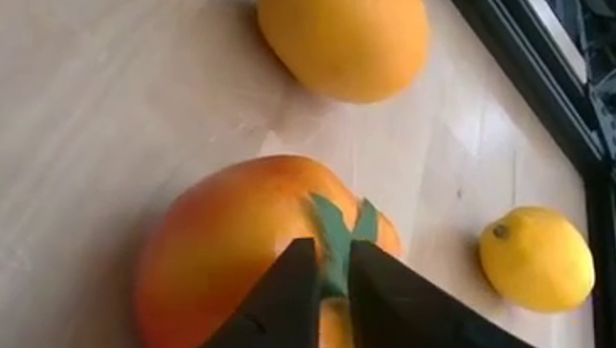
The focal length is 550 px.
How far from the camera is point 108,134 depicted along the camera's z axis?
161 millimetres

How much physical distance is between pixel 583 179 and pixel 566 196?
5.3 centimetres

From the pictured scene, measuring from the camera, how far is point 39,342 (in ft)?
0.430

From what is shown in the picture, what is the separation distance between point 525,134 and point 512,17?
96 mm

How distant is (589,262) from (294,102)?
18.0 cm

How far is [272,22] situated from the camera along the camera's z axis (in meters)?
0.206

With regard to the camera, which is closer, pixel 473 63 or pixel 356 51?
pixel 356 51

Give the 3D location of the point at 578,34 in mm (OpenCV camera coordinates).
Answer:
(994, -515, 2049)

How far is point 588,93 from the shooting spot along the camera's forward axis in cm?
48.7

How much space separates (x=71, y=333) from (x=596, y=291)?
0.394 metres

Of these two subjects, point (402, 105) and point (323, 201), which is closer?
point (323, 201)

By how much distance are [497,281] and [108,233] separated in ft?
0.680

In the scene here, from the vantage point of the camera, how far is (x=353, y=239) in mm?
114

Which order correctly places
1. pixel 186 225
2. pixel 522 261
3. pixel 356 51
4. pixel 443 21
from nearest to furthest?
pixel 186 225, pixel 356 51, pixel 522 261, pixel 443 21

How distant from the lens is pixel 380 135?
0.884 feet

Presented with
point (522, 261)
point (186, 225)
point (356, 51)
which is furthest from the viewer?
point (522, 261)

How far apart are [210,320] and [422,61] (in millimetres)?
146

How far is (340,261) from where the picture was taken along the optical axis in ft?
0.390

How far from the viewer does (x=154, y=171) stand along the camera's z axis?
0.554 ft

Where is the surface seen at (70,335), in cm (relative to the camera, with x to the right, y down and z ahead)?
(-6.1, 4.1, 13.7)

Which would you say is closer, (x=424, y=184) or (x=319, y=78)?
(x=319, y=78)

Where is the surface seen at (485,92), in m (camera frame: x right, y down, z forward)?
(0.121, -0.056, 0.380)

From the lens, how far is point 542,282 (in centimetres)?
27.7
